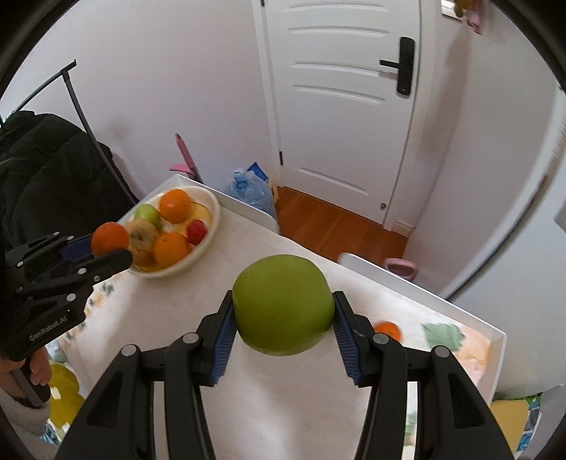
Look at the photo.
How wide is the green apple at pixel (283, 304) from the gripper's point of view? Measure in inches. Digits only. 2.0
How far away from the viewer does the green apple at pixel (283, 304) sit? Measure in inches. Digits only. 3.7
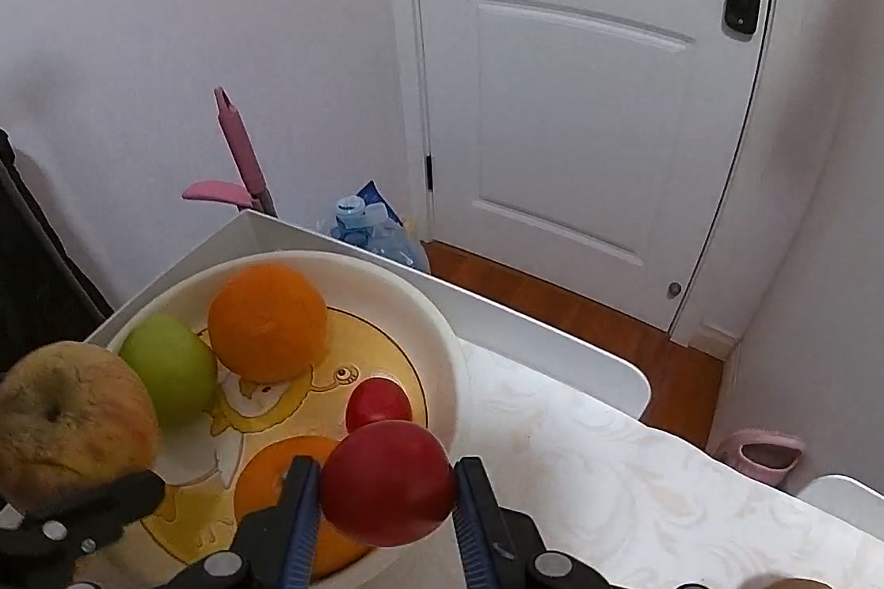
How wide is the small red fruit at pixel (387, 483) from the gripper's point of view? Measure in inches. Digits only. 1.2
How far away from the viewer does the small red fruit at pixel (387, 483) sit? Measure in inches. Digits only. 4.1
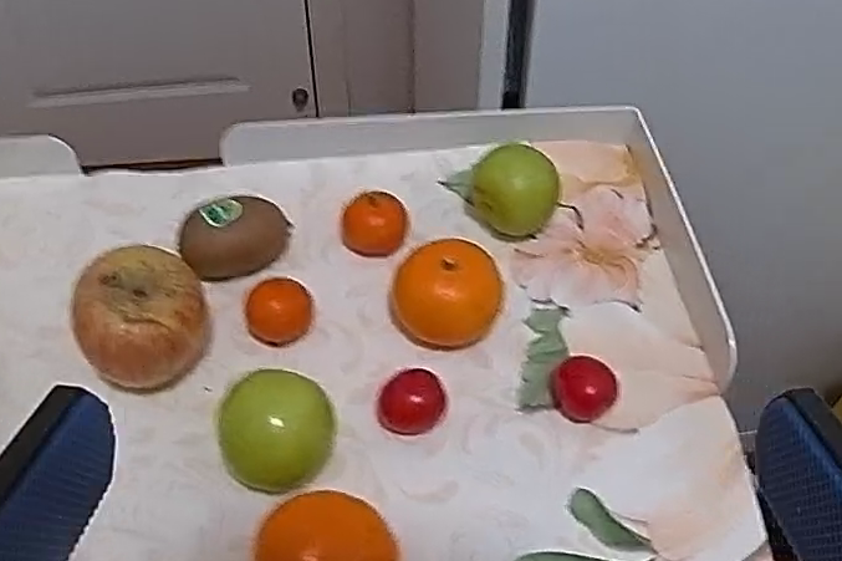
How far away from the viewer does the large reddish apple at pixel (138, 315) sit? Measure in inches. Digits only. 13.3
